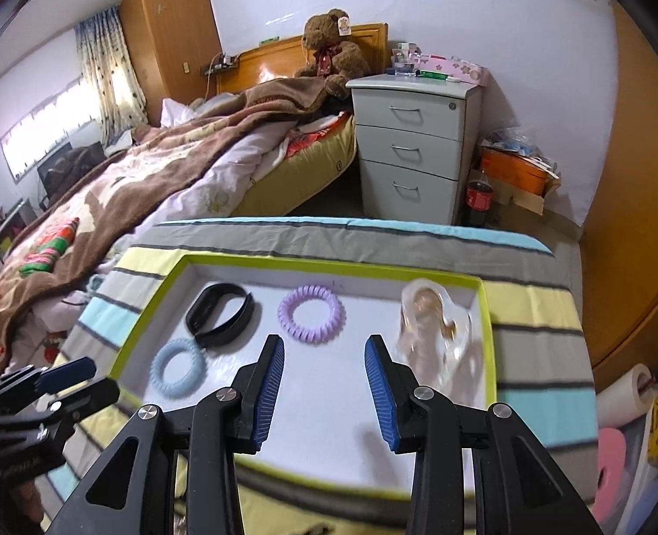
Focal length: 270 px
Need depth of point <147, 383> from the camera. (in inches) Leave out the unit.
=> 7.0
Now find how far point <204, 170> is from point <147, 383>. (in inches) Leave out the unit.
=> 23.5
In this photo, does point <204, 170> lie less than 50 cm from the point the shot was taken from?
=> nope
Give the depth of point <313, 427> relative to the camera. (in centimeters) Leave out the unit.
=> 15.1
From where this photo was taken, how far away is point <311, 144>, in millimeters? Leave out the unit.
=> 821
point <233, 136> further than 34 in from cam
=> nope
